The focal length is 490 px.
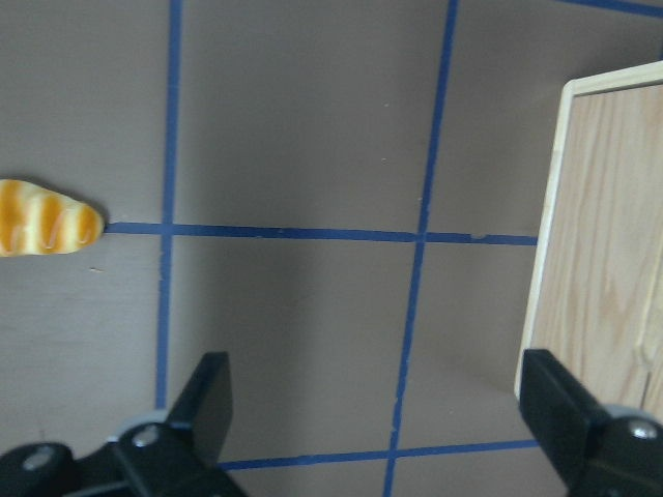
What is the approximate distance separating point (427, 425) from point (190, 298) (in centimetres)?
28.8

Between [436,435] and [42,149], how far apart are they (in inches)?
18.66

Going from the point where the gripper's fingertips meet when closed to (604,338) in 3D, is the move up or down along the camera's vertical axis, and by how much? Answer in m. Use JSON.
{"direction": "down", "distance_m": 0.040}

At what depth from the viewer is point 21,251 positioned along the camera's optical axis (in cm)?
38.4

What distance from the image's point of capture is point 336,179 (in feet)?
1.486

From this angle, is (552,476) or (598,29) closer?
(598,29)

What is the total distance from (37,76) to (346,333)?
1.145 ft

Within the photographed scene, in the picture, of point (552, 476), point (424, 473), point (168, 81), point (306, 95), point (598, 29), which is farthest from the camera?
point (552, 476)

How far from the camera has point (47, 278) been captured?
0.416 meters

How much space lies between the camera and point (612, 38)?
1.582ft

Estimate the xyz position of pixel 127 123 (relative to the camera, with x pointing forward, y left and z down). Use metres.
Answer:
(0.406, 0.178, -0.103)

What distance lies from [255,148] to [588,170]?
0.305m

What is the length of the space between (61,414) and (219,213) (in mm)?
235

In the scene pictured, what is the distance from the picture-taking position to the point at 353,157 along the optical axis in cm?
45.2

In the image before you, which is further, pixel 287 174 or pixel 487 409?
pixel 487 409

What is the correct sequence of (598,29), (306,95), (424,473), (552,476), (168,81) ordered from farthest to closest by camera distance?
1. (552,476)
2. (424,473)
3. (598,29)
4. (306,95)
5. (168,81)

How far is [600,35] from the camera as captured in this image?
18.85 inches

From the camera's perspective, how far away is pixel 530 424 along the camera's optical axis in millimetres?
137

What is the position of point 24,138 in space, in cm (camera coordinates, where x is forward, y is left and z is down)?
(39.1, 25.6, -8.8)

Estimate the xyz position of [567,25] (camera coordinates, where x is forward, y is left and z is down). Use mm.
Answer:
(470, -221, -216)

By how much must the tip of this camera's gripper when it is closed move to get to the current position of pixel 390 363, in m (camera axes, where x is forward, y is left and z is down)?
(0.346, -0.041, 0.083)

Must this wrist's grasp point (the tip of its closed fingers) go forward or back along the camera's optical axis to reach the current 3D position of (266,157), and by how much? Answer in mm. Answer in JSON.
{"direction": "forward", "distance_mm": 276}

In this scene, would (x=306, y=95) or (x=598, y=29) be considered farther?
(x=598, y=29)

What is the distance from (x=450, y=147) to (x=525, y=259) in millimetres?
148

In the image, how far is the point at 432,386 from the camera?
52.1cm

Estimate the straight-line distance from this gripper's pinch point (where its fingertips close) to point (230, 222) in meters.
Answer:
0.308

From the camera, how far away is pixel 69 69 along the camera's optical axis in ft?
1.276
